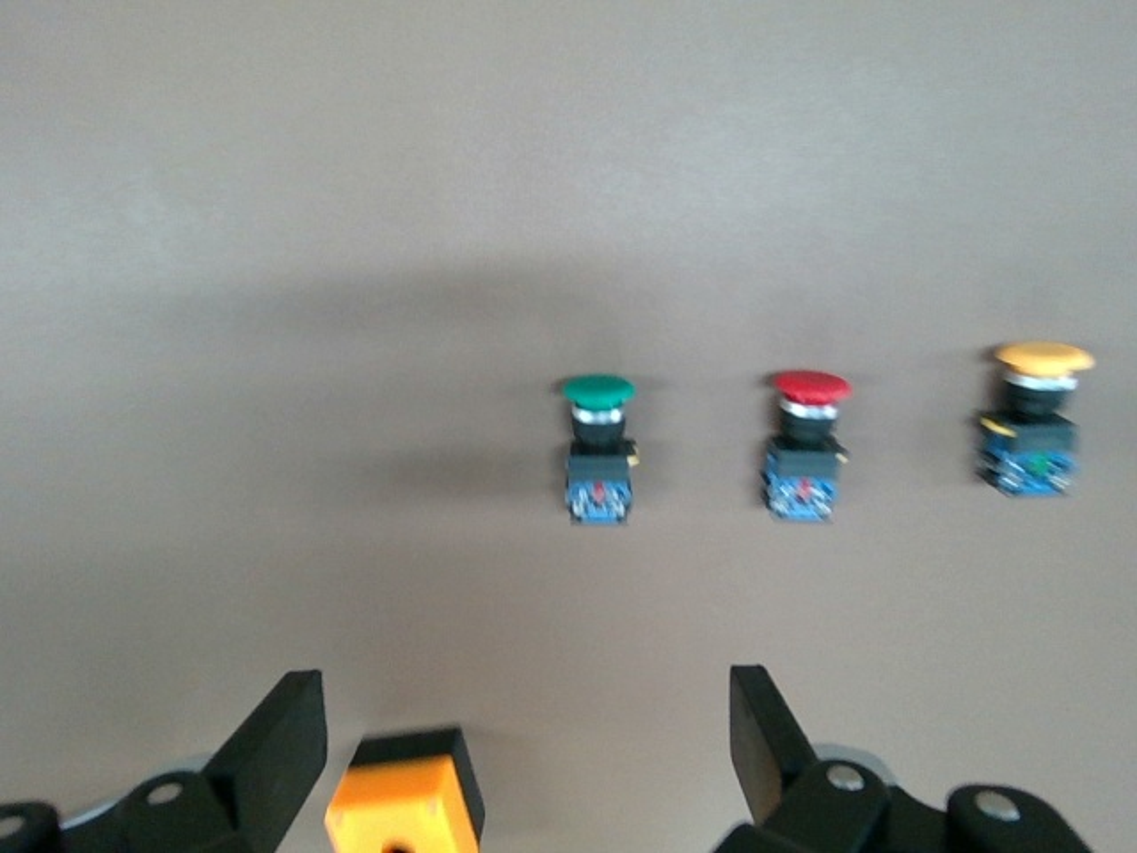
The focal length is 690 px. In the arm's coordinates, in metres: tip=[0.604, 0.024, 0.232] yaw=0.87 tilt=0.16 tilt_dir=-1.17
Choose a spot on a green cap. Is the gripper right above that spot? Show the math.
Green cap: pixel (597, 391)
Spot straight below the gripper: (578, 437)
Offset right in the picture ≈ 0.011 m
Offset up in the picture ≈ 0.025 m
Picture right, in the arm's axes = (cos(yaw), sin(yaw)) = (cos(0.87), sin(0.87)) = (0.645, 0.764)
Picture up, in the arm's axes = (-sin(yaw), cos(yaw)) = (-0.764, 0.645)
Move = offset right × picture right + offset up × picture up = 0.011 × (0.645, 0.764) + 0.025 × (-0.764, 0.645) = (-0.012, 0.025) m
Target = tip + move = (0.604, 0.024) + (-0.012, 0.025) = (0.592, 0.049) m
Distance to move = √((-0.012)² + 0.025²) = 0.028 m
Lined up (within 0.02 m)? 0.028 ≥ 0.02, so no
